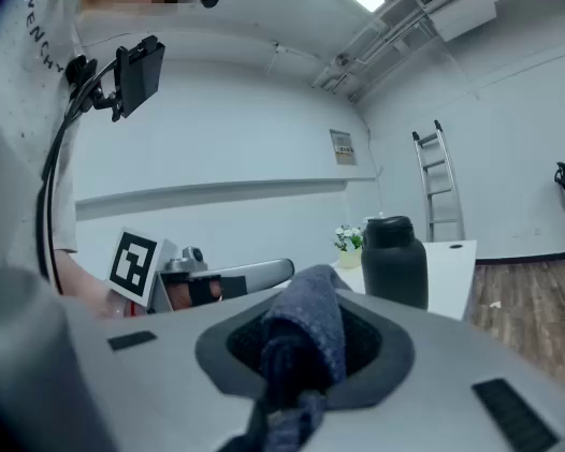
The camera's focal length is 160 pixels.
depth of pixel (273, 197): 1.8 m
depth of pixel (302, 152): 1.8 m
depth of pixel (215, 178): 1.5 m
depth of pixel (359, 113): 2.3 m
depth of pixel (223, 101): 1.5 m
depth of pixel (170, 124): 1.3 m
